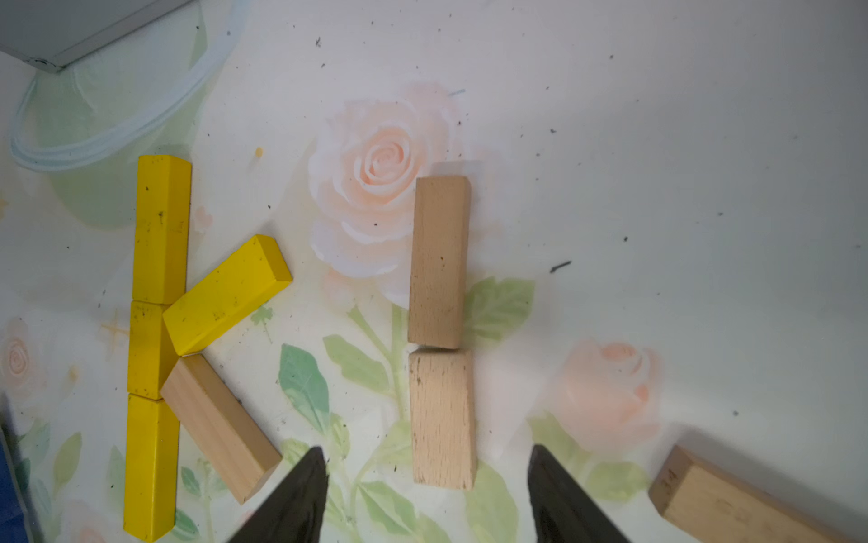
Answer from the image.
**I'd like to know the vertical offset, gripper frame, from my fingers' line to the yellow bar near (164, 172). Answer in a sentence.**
Moving 6.1cm up aligns it.

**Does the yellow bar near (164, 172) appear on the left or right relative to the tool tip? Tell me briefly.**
Left.

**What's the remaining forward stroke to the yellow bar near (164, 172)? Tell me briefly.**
Looks like 13.8cm.

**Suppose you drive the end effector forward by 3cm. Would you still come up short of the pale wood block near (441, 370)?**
yes

